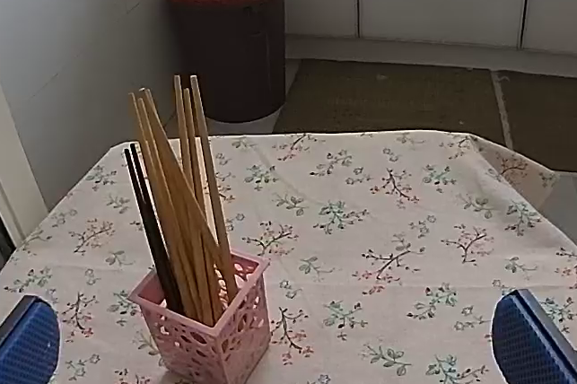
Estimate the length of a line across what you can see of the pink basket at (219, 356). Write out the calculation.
Physical span ≈ 9.2 cm
Opposite edges: (156, 343), (268, 315)
Apparent span = √((268 − 156)² + (343 − 315)²) = 115 px
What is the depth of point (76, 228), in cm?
59.8
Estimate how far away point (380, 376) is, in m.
0.42
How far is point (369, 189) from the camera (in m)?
0.60
